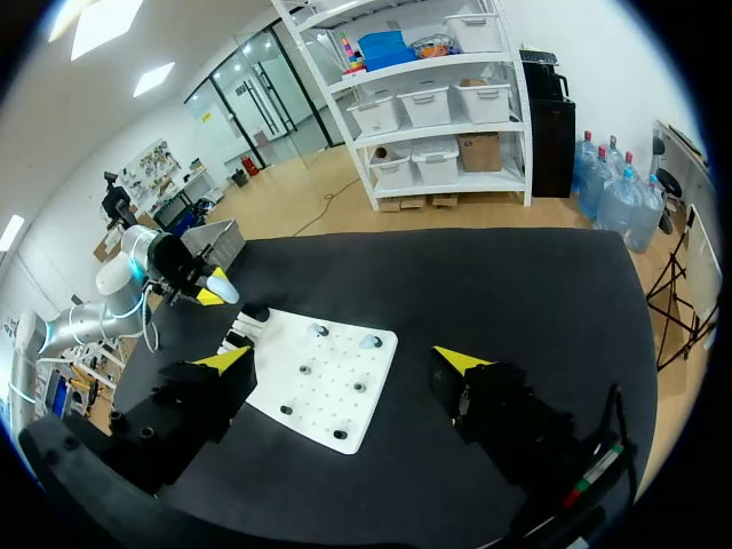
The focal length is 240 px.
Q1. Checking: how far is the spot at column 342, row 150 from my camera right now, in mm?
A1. About 3058 millimetres.

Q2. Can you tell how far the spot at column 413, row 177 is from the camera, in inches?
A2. About 60.1 inches.

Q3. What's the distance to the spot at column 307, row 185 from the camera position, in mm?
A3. About 2630 millimetres.

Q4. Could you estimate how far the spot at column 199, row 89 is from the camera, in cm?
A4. About 277.7 centimetres.

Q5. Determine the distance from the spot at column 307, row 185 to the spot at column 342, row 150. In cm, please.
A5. About 88.7 centimetres.

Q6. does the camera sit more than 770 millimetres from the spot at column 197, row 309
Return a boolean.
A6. False

